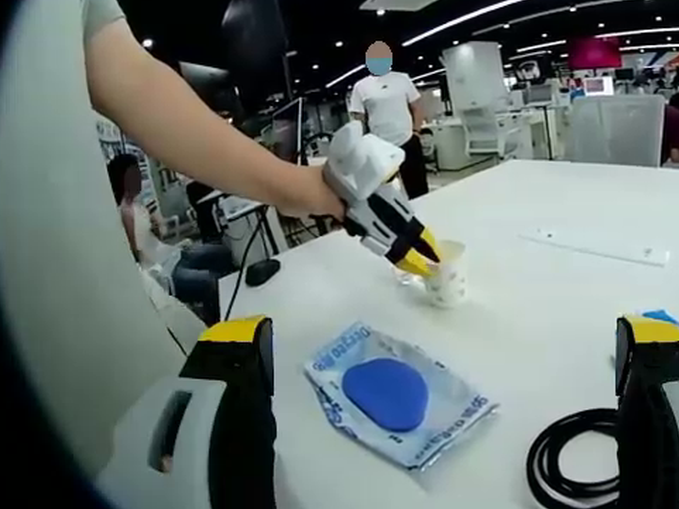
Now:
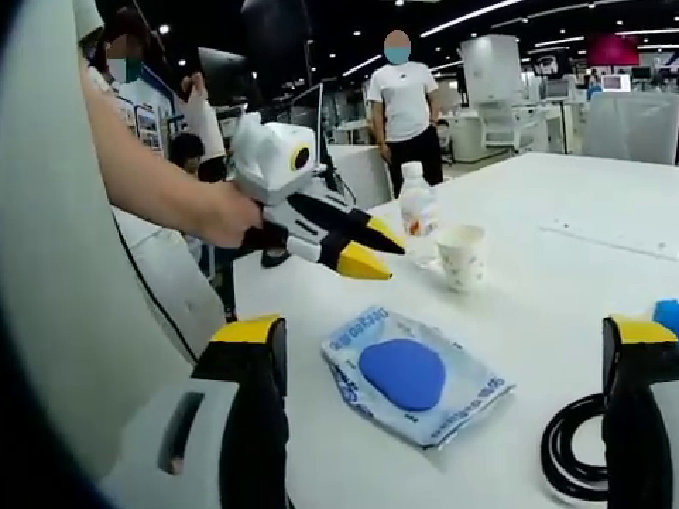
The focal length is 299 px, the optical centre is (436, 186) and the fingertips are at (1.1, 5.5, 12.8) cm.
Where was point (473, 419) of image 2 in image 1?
[456, 439]
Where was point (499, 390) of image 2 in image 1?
[482, 410]
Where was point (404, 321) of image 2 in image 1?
[386, 340]
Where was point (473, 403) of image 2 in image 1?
[456, 423]
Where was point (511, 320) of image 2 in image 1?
[494, 336]
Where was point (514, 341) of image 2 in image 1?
[497, 358]
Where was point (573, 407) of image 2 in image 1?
[560, 425]
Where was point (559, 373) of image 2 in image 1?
[544, 389]
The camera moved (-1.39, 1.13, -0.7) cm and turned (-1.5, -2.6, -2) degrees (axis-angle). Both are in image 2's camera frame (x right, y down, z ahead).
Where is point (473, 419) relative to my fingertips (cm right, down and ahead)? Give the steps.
Match in image 1: (456, 439)
Lens distortion: too large to triangulate
Depth ≈ 21.6 cm
Right of the camera ≈ 3.4 cm
Down from the camera ≈ 21.7 cm
From the fingertips = (right, down, depth) - fingertips = (3.4, 21.7, 21.6) - (1.1, 5.5, 12.8) = (2.3, 16.2, 8.8) cm
Between the fingers? no
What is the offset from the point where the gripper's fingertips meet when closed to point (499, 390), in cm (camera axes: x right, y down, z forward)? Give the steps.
Match in image 1: (482, 410)
Lens distortion: too large to triangulate
Depth ≈ 24.2 cm
Right of the camera ≈ 6.2 cm
Down from the camera ≈ 20.2 cm
From the fingertips = (right, down, depth) - fingertips = (6.2, 20.2, 24.2) - (1.1, 5.5, 12.8) = (5.1, 14.7, 11.4) cm
Between the fingers? no
